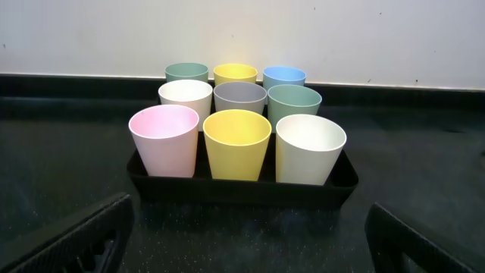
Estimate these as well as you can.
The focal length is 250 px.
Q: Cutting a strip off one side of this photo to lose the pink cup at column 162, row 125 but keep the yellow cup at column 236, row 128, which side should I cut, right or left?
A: left
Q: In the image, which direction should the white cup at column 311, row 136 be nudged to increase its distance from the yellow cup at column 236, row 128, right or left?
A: right
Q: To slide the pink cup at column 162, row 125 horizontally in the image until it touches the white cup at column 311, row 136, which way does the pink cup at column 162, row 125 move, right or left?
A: right
